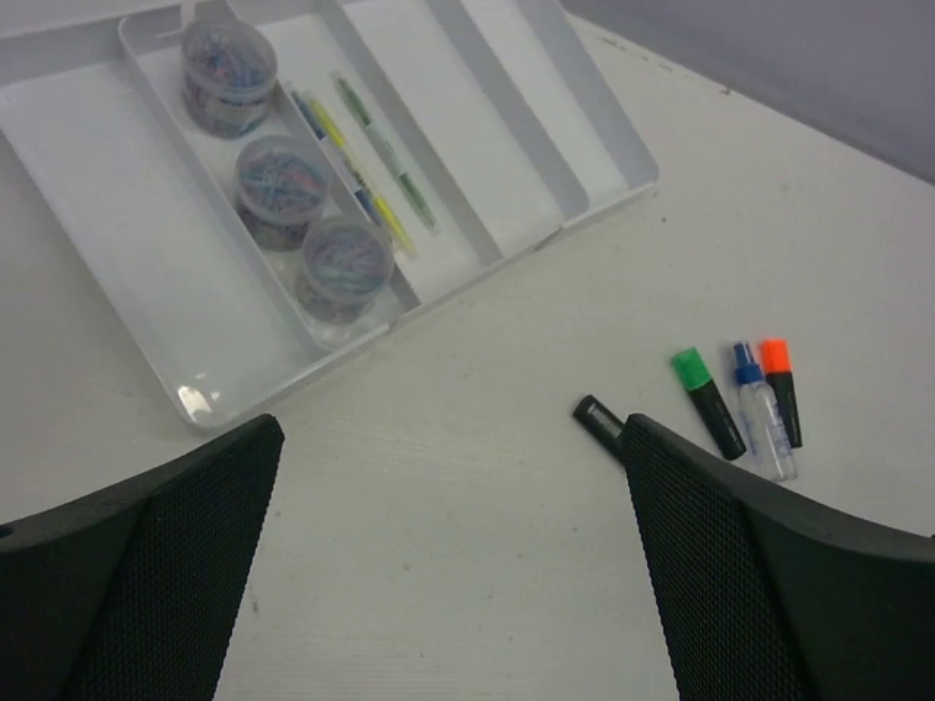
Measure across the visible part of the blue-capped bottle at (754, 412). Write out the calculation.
Actual span: about 3.1 cm
Opposite edges: (740, 417), (775, 407)
Span in pixels = sqrt((775 - 740)^2 + (417 - 407)^2) = 36 px
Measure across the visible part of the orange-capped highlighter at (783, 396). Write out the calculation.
Actual span: about 10.4 cm
Opposite edges: (772, 340), (793, 447)
Span in pixels = sqrt((793 - 772)^2 + (447 - 340)^2) = 109 px
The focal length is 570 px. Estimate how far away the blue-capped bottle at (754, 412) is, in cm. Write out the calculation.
Depth = focal length * actual span / span in pixels = 570 * 3.1 / 36 = 49.1 cm
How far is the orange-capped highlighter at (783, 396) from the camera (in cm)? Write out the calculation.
Depth = focal length * actual span / span in pixels = 570 * 10.4 / 109 = 54.4 cm
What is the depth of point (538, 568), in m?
0.42
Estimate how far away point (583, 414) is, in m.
0.46
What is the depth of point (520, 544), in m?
0.42
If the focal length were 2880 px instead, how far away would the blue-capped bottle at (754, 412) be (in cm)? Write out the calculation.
Depth = focal length * actual span / span in pixels = 2880 * 3.1 / 36 = 248.0 cm
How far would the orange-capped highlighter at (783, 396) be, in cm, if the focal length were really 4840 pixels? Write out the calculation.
Depth = focal length * actual span / span in pixels = 4840 * 10.4 / 109 = 461.8 cm
